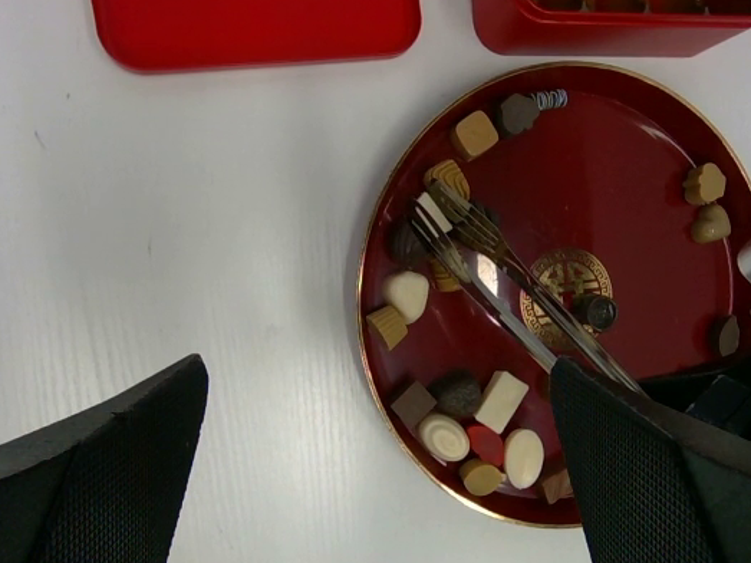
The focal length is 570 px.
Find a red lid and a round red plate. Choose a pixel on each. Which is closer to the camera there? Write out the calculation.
Red lid: at (170, 12), depth ≈ 31.7 cm
Round red plate: at (588, 181), depth ≈ 38.3 cm
Comparison: 31.7 < 38.3
Answer: red lid
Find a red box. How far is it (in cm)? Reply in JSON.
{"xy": [511, 26], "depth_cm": 33.2}
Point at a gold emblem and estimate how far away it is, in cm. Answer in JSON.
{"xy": [569, 272], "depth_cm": 38.3}
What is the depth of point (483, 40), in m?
0.360
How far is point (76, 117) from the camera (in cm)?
31.2
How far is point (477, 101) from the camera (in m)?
0.347
